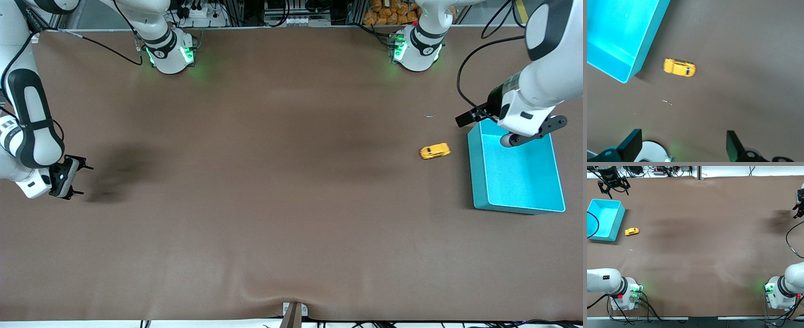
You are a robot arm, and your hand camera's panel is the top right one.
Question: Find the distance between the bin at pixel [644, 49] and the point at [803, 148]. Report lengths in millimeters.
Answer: 676 mm

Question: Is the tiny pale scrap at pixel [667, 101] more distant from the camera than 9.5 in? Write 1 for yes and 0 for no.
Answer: 1

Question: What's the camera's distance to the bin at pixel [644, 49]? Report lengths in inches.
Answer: 17.1 in

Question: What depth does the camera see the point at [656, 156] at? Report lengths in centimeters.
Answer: 58.9 cm

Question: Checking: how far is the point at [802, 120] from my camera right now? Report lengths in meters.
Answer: 0.506 m

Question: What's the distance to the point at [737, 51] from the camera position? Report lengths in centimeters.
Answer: 45.7 cm

